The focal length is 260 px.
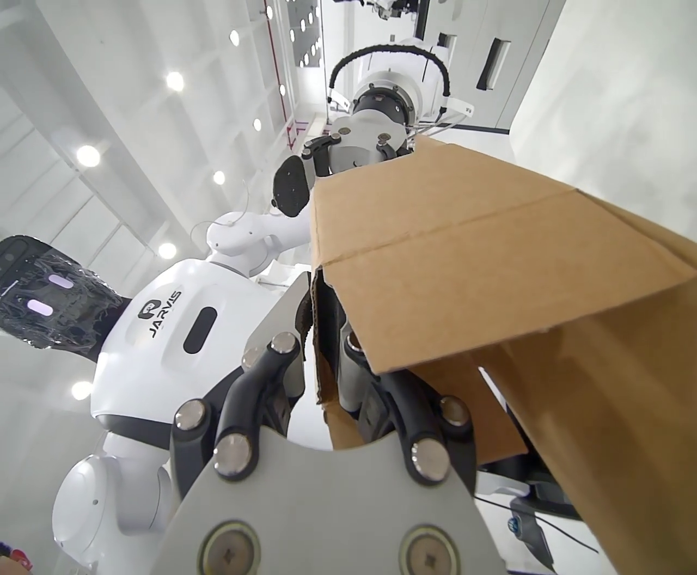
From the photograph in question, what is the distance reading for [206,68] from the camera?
4140 mm

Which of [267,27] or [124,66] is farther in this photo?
[267,27]

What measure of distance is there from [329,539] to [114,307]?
553 millimetres

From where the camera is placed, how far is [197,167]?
4.333 meters

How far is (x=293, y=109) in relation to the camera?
5.639m

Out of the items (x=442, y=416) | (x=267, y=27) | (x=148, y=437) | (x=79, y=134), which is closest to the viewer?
(x=442, y=416)

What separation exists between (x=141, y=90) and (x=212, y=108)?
121.6 centimetres

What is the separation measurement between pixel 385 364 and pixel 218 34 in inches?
244.84

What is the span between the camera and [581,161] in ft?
0.975

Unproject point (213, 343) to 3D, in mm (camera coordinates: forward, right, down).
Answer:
(351, -162, 84)

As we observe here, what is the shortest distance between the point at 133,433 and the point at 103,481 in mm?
63

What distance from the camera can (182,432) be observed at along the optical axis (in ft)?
0.217

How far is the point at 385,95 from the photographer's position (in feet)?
0.845

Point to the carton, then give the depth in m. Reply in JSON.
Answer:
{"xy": [462, 263], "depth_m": 0.083}

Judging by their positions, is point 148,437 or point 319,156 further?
point 148,437

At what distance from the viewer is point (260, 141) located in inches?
215.26

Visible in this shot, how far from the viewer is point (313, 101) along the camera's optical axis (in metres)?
5.633

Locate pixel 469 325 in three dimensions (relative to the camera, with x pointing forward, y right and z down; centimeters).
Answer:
(6.9, 3.6, 1.2)
